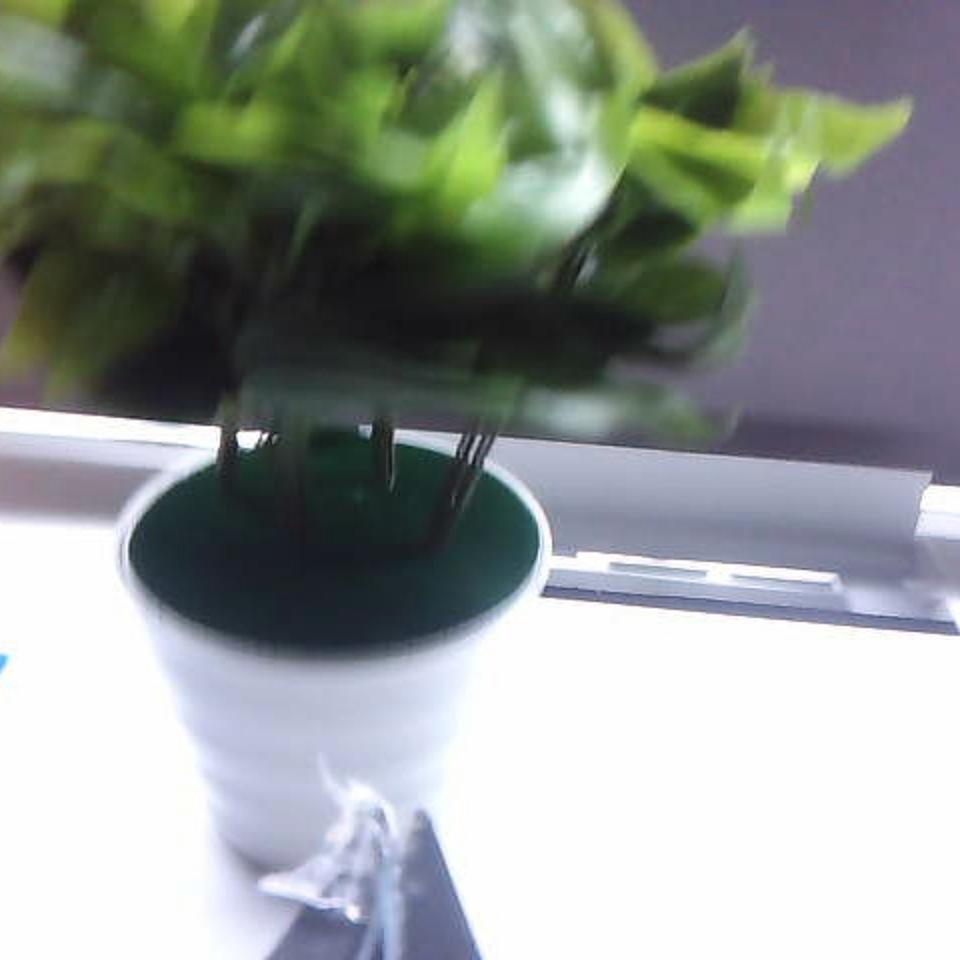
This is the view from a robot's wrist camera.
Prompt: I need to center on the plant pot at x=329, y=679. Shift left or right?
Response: Left.

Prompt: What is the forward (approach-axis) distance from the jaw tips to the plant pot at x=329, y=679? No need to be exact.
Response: 6 inches.

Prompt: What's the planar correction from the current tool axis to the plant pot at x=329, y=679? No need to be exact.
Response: 2 inches to the left and 4 inches down.

